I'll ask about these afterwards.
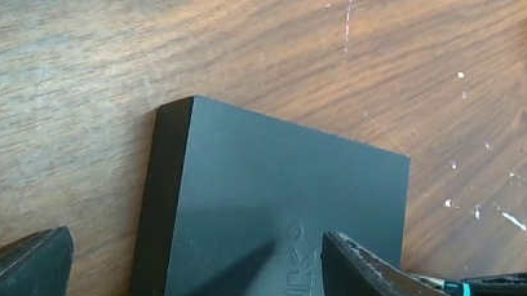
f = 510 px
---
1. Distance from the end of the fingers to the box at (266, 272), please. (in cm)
2.8 centimetres
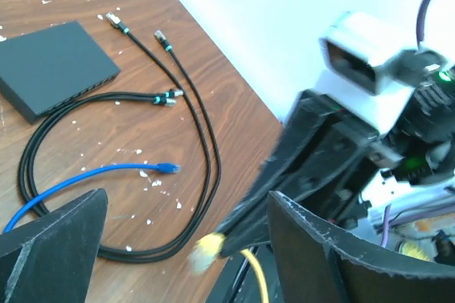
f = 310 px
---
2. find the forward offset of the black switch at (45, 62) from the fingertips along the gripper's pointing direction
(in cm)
26.4 centimetres
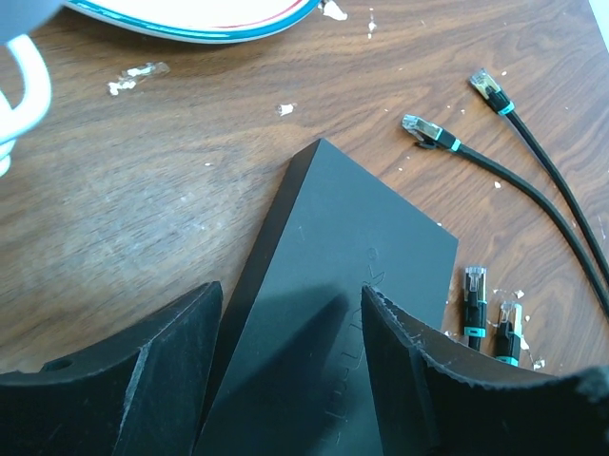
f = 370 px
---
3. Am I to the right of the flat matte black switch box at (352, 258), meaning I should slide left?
no
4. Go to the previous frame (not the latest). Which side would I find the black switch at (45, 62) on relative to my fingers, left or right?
left
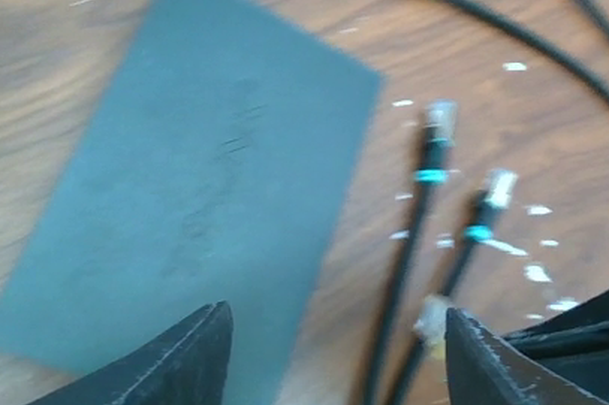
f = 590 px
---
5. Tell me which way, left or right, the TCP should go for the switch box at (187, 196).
left
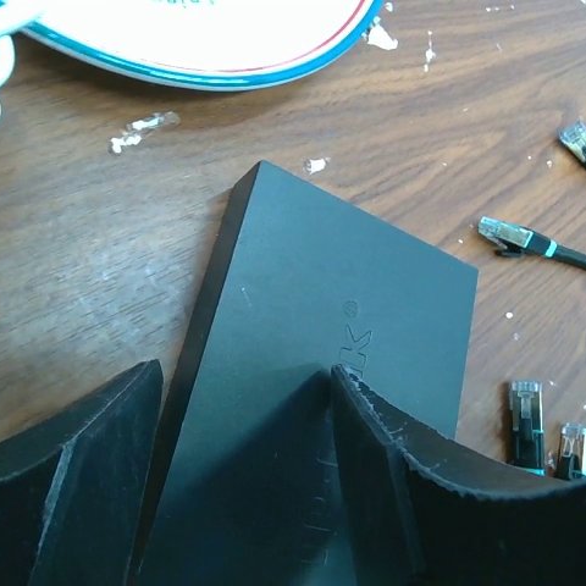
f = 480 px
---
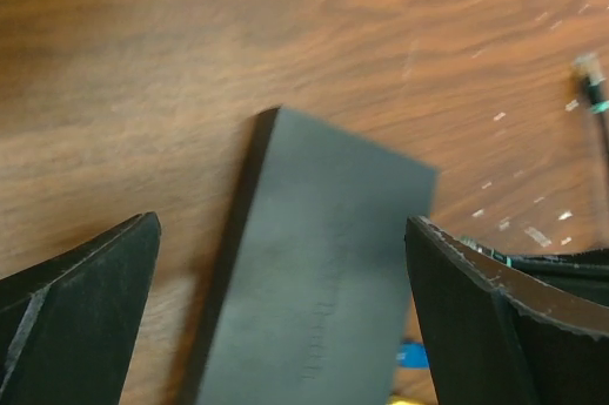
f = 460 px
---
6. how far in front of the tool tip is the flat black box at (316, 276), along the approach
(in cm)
1.6 centimetres
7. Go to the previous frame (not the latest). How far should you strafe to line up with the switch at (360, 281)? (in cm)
right by 3.9 centimetres
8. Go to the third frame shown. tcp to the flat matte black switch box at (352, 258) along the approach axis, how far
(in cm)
1.7 centimetres
